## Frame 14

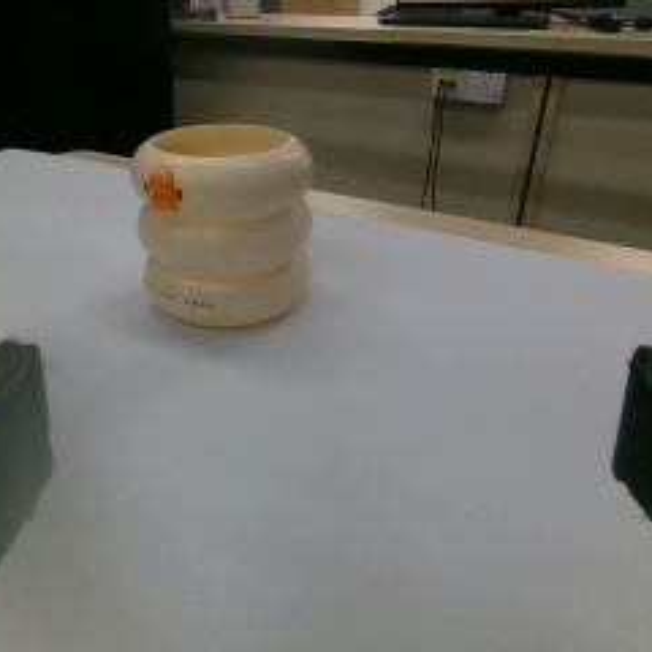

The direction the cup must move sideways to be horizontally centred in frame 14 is right.
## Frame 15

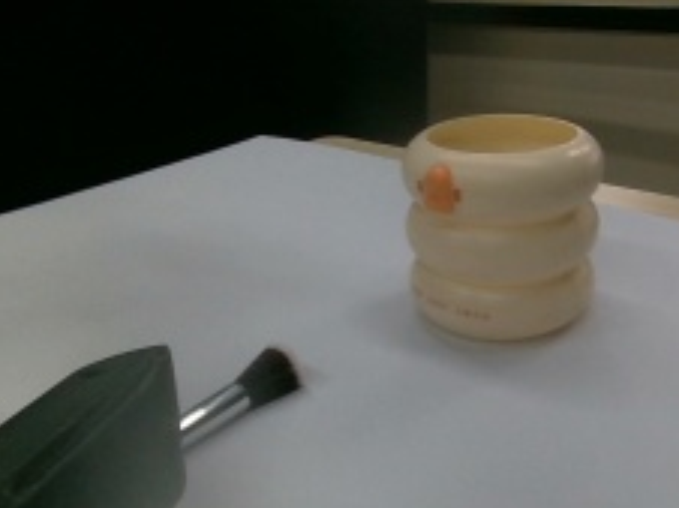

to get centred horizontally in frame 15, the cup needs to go left.
